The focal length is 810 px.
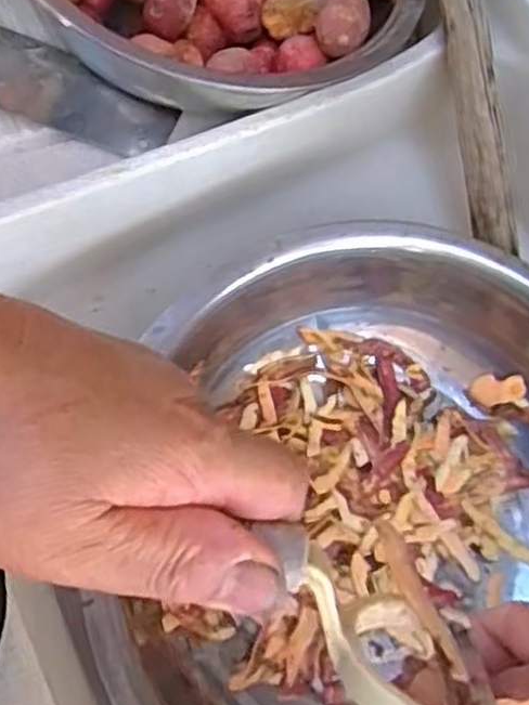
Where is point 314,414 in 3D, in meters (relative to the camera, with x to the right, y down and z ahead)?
(0.040, 0.047, 0.687)

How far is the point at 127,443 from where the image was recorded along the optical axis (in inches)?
7.77

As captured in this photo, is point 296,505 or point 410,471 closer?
point 296,505

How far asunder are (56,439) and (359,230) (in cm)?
45.6

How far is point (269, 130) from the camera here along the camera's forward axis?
23.55 inches

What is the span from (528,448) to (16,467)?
57.3cm

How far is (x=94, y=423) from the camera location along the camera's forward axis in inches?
7.71

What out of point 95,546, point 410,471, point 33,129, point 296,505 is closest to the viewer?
point 95,546

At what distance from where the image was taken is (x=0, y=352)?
19.5 centimetres

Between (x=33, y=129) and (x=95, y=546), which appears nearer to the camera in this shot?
(x=95, y=546)

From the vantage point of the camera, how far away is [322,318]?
0.673 metres

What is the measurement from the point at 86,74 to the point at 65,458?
47.8 cm

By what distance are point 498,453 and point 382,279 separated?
0.175 m

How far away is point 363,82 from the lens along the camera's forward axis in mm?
614

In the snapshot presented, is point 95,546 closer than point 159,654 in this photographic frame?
Yes

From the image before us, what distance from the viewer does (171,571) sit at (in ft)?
0.671

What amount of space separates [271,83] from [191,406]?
35.4 cm

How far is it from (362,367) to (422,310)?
7.8cm

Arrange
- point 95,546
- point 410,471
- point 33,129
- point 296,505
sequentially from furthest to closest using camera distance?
1. point 410,471
2. point 33,129
3. point 296,505
4. point 95,546

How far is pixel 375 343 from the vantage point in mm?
701

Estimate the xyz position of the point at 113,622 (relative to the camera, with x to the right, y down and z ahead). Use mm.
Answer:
(-95, 163, 536)

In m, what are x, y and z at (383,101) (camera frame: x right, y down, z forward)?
(0.097, -0.206, 0.642)

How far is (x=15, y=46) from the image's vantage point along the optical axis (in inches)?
22.62
